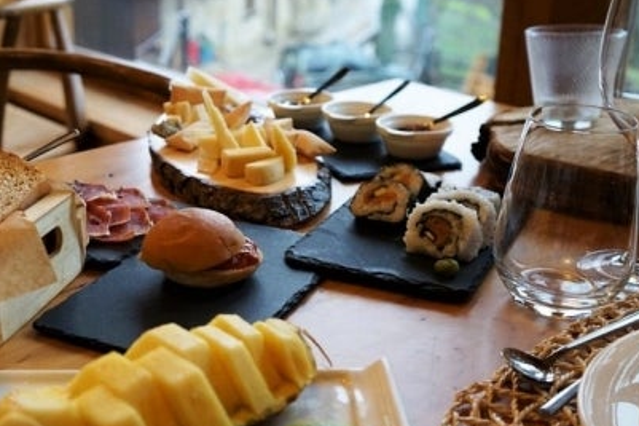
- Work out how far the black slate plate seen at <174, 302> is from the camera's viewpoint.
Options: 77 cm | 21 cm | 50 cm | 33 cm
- 77 cm
